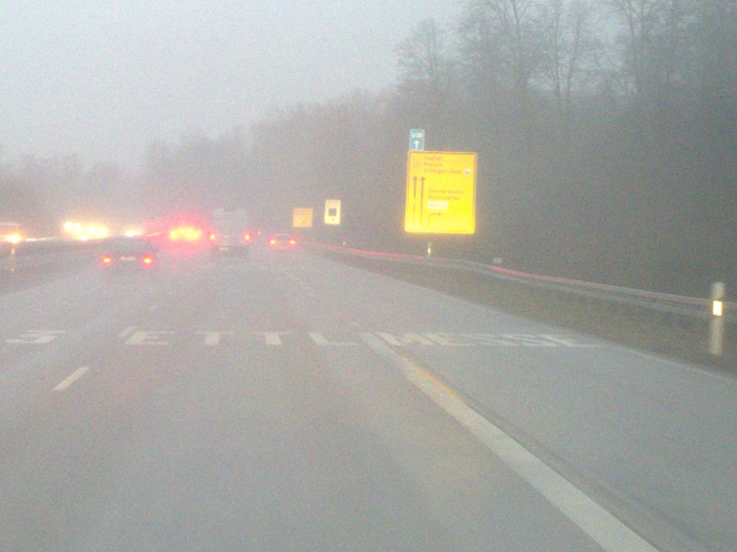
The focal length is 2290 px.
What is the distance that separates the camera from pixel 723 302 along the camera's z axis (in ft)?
98.4

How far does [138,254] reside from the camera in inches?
2703

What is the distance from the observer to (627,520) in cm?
1212

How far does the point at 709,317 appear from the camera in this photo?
98.8 ft

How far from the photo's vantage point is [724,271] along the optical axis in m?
30.1

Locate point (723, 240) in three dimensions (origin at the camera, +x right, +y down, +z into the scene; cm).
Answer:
(464, -46, 3006)

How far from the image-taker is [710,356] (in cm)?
2988

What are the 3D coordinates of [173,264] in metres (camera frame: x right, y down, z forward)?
(-5.87, -0.35, 68.57)

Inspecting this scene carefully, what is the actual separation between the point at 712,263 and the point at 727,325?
828mm

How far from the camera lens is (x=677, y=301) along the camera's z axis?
3007cm

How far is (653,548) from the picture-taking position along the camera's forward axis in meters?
11.0

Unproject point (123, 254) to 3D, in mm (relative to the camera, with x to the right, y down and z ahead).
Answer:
(-7363, -648, 68600)

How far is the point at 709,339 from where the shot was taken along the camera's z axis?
30.2 meters

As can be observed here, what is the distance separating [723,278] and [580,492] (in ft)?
55.3
